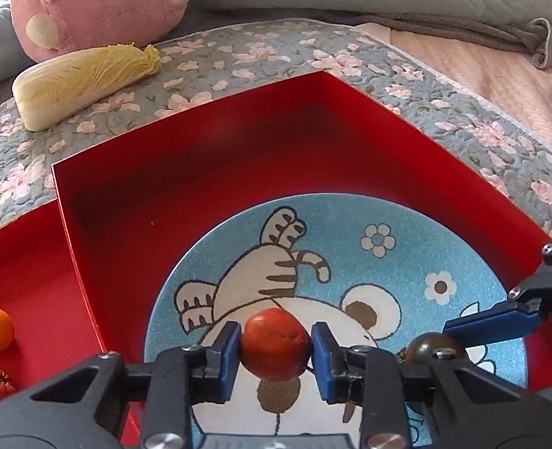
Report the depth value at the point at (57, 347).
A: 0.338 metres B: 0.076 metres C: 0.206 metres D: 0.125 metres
C
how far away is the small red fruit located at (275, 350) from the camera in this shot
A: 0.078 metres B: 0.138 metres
B
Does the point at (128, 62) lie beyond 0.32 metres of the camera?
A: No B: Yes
B
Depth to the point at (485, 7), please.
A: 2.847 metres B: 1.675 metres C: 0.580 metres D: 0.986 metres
C
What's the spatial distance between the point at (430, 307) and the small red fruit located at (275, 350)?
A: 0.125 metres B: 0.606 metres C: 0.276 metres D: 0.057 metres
A
